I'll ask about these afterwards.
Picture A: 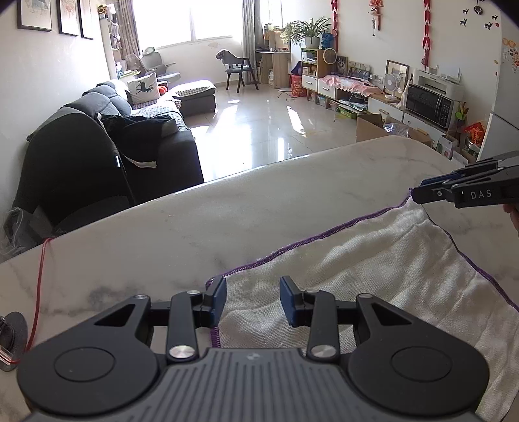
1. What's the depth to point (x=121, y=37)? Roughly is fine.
about 2765 millimetres
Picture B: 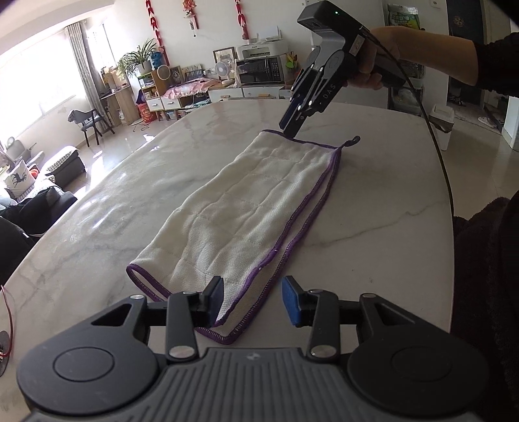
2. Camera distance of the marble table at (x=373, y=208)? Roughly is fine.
about 234 millimetres
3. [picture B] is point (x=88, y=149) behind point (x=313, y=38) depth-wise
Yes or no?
yes
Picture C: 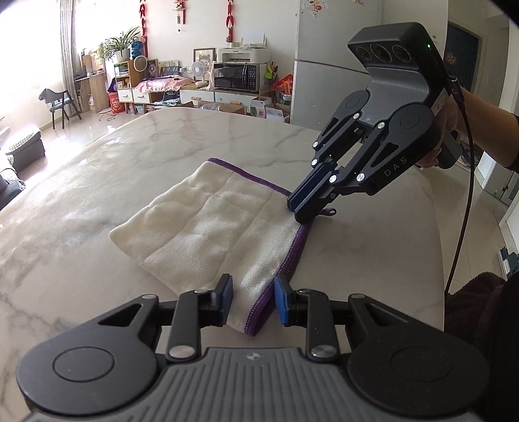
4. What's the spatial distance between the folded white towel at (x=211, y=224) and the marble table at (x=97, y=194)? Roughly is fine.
about 144 millimetres
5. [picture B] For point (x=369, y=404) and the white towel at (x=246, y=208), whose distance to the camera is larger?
the white towel at (x=246, y=208)
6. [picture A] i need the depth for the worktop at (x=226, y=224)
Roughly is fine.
about 267 millimetres
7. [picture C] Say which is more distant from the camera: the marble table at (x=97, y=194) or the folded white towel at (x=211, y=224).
the marble table
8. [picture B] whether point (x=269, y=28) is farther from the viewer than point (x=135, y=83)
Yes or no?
no
